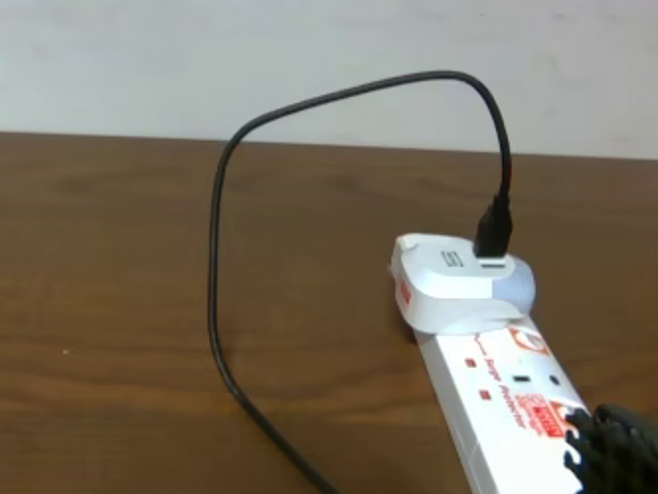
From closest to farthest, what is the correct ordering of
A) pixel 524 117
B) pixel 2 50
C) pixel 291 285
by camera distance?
pixel 291 285 → pixel 2 50 → pixel 524 117

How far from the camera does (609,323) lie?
0.43m

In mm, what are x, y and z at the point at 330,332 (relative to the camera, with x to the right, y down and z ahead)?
(0, 51, 384)

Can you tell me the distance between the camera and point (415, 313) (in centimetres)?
35.5

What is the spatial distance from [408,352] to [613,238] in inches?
9.18

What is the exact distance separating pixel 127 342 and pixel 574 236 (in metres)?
0.34

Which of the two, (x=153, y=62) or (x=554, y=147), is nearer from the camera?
(x=153, y=62)

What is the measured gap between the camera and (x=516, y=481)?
282 mm

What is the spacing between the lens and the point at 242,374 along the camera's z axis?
0.34 m

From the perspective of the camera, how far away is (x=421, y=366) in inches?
14.50

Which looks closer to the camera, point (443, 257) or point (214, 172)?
point (443, 257)

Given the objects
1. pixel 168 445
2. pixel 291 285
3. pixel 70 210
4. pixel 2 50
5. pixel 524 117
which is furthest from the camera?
pixel 524 117

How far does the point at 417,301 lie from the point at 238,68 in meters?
0.33

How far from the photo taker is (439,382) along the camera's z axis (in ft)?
1.15

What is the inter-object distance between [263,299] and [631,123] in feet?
1.46

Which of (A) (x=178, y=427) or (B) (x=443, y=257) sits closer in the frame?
(A) (x=178, y=427)

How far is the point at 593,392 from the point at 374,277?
144 mm

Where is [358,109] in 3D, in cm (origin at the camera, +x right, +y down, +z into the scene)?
(2.6, -13.0, 61.5)

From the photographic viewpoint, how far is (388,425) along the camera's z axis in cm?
32.9

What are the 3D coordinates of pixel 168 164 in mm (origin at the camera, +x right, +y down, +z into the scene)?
(-141, -72, 550)

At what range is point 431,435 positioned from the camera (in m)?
0.33

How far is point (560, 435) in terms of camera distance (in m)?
0.30

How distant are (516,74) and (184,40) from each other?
307 millimetres
